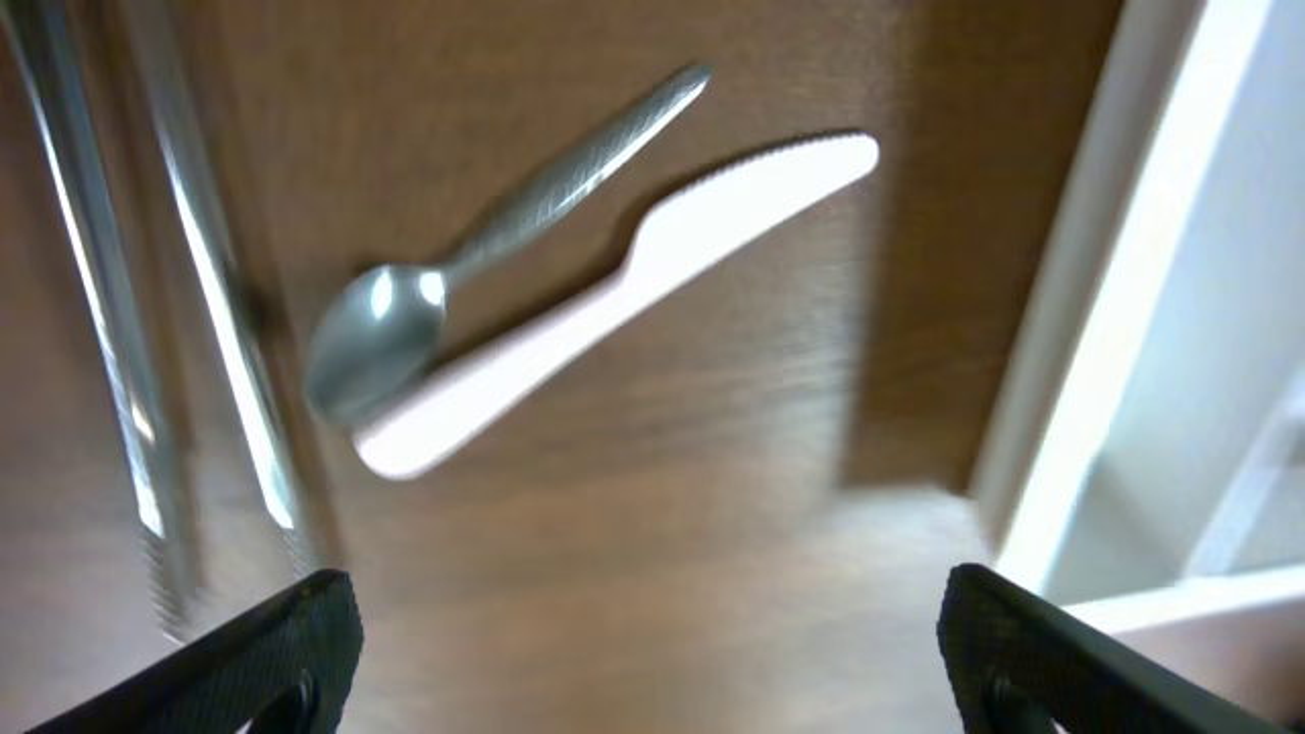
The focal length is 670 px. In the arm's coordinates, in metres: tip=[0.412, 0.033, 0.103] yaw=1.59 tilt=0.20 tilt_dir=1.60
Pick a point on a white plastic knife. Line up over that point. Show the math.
White plastic knife: at (737, 202)
Where the gripper would land: (576, 321)
Gap right in the picture ≈ 0.047 m
Gap up in the picture ≈ 0.033 m
Picture right, in the arm's axes = (cos(yaw), sin(yaw)) = (cos(1.59), sin(1.59)) = (-0.019, 1.000)
Picture up, in the arm's axes = (-sin(yaw), cos(yaw)) = (-1.000, -0.019)
Move = gap right · picture right + gap up · picture up = 0.047 · (-0.019, 1.000) + 0.033 · (-1.000, -0.019) = (-0.034, 0.046) m
New position = tip + move = (0.412, 0.033) + (-0.034, 0.046) = (0.378, 0.079) m
Length of the move = √((-0.034)² + 0.046²) = 0.057 m
Lined up before the move (within 0.02 m)? 0.057 ≥ 0.02, so no
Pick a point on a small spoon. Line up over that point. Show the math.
Small spoon: at (374, 345)
Where the gripper would land: (576, 321)
Gap right in the picture ≈ -0.055 m
Gap up in the picture ≈ -0.002 m
Picture right, in the arm's axes = (cos(yaw), sin(yaw)) = (cos(1.59), sin(1.59)) = (-0.019, 1.000)
Picture up, in the arm's axes = (-sin(yaw), cos(yaw)) = (-1.000, -0.019)
Move = gap right · picture right + gap up · picture up = -0.055 · (-0.019, 1.000) + (-0.002) · (-1.000, -0.019) = (0.003, -0.055) m
New position = tip + move = (0.412, 0.033) + (0.003, -0.055) = (0.415, -0.022) m
Length of the move = √(0.003² + (-0.055)²) = 0.055 m
Lined up before the move (within 0.02 m)? 0.055 ≥ 0.02, so no
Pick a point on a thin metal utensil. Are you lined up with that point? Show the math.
Thin metal utensil: at (96, 241)
Where the gripper would land: (576, 321)
Gap right in the picture ≈ -0.114 m
Gap up in the picture ≈ 0.029 m
Picture right, in the arm's axes = (cos(yaw), sin(yaw)) = (cos(1.59), sin(1.59)) = (-0.019, 1.000)
Picture up, in the arm's axes = (-sin(yaw), cos(yaw)) = (-1.000, -0.019)
Move = gap right · picture right + gap up · picture up = -0.114 · (-0.019, 1.000) + 0.029 · (-1.000, -0.019) = (-0.027, -0.115) m
New position = tip + move = (0.412, 0.033) + (-0.027, -0.115) = (0.385, -0.082) m
Length of the move = √((-0.027)² + (-0.115)²) = 0.118 m
Lined up (within 0.02 m)? 0.118 ≥ 0.02, so no
